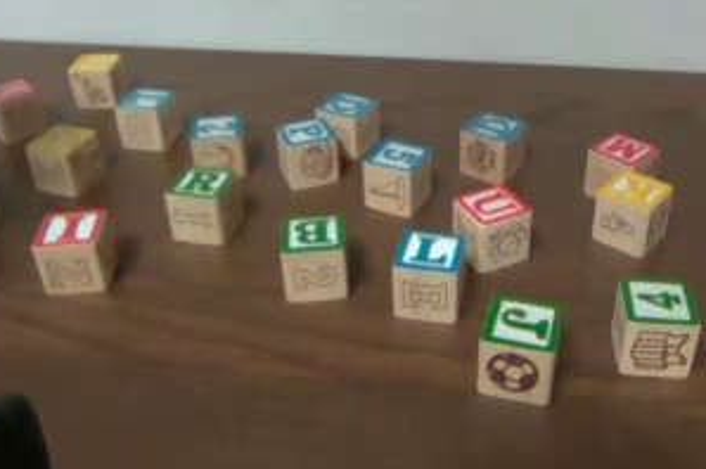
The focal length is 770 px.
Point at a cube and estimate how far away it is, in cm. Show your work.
Location: (524, 323)
Opposite edges: (509, 400), (527, 299)
Size in pixels = √((527 - 509)² + (400 - 299)²) = 103 px
True size ≈ 4.2 cm
Depth = focal length · true size / size in pixels = 770 · 4.2 / 103 = 31.4 cm
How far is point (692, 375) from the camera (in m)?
0.330
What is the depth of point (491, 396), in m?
0.321
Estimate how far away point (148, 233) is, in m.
0.423
